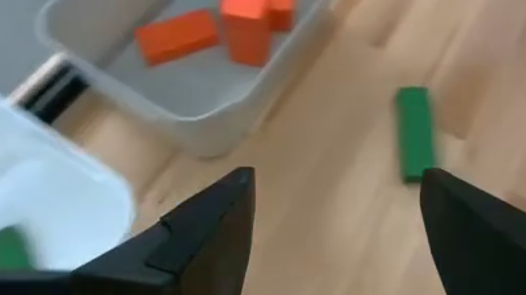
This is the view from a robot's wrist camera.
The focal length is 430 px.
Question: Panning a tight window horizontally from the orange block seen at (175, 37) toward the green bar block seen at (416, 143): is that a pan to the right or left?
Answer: right

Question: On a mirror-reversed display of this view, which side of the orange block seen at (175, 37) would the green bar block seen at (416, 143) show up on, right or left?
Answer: left

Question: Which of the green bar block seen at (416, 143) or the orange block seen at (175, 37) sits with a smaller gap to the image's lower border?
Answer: the green bar block

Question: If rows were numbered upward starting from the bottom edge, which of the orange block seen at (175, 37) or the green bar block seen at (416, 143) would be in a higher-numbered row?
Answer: the orange block

